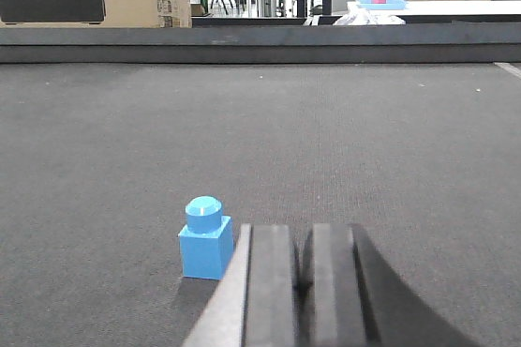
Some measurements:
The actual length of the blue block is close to 64 mm.
